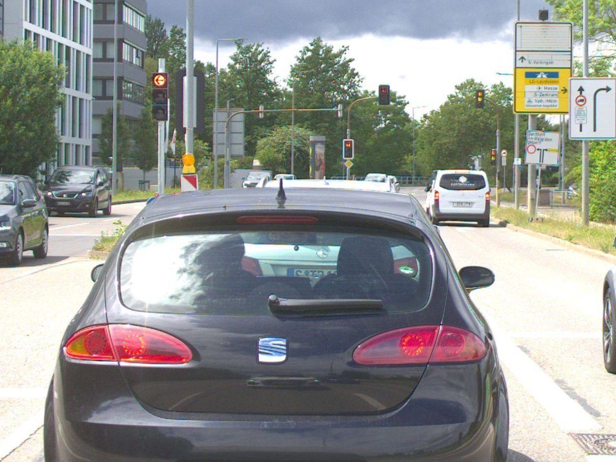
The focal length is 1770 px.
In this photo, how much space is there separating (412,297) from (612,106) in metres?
40.0

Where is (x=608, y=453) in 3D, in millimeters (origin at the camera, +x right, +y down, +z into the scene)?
(1658, 1224, 9756)

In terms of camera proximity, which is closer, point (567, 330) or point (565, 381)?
point (565, 381)

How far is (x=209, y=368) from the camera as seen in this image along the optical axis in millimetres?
6176

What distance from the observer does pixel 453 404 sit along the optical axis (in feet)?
20.2

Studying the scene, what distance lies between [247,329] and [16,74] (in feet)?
181

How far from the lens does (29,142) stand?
197 feet

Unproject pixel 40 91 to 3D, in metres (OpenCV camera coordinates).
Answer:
(-9.14, -4.74, 60.81)

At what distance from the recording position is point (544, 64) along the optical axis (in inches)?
2639

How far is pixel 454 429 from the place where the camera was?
20.4 ft

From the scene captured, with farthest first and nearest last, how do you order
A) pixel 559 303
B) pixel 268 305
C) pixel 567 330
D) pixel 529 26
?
pixel 529 26 → pixel 559 303 → pixel 567 330 → pixel 268 305

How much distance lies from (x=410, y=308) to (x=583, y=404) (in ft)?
18.3

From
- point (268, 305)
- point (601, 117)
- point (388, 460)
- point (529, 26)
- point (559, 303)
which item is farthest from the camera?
point (529, 26)

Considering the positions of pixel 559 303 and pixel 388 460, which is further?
pixel 559 303

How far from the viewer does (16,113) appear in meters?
60.1

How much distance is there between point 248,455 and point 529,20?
6176cm

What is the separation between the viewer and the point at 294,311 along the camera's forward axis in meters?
6.72

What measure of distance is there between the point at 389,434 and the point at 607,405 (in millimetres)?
5916

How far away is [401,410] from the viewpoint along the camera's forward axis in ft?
20.0

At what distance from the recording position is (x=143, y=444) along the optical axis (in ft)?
20.1

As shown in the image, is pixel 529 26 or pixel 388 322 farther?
pixel 529 26

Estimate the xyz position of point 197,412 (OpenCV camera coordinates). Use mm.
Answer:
(-379, 617, 6102)

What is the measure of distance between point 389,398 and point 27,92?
60232mm
